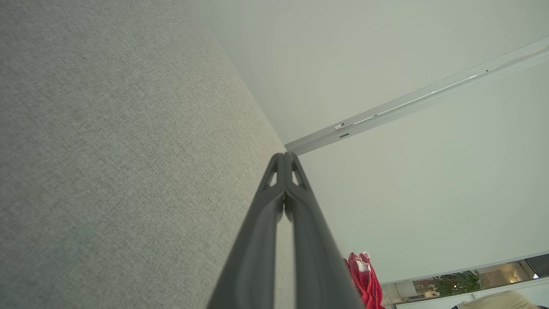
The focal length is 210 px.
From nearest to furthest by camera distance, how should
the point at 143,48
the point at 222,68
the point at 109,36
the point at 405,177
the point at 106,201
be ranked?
the point at 106,201 < the point at 109,36 < the point at 143,48 < the point at 222,68 < the point at 405,177

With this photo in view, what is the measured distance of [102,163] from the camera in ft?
0.49

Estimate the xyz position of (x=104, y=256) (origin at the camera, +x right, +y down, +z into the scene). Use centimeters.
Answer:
(-11.3, 7.3, 13.5)

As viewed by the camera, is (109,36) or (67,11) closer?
(67,11)

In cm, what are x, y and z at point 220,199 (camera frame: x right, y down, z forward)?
(-6.0, 5.9, 23.8)

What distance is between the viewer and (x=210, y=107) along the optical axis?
28.6cm

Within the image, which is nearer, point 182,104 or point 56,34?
point 56,34

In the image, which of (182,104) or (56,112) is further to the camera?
(182,104)

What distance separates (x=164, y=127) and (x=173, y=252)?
11.6 cm

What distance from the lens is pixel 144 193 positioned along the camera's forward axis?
6.69 inches

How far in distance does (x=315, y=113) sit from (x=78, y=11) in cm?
67.4

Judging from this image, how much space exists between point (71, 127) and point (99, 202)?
0.185 feet

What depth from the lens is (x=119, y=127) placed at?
0.553 feet

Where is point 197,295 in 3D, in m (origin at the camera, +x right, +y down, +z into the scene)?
(-0.066, 0.130, 0.179)

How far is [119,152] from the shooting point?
6.45 inches

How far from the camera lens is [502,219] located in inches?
32.98

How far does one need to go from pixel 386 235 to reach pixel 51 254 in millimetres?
1182

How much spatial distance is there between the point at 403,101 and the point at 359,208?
1.678ft

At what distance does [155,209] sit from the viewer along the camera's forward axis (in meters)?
0.17

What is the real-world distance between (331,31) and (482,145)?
0.66m

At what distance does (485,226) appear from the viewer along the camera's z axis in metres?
0.86

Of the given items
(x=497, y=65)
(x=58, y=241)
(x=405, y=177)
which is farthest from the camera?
(x=405, y=177)

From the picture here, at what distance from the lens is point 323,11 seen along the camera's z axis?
1.976 feet
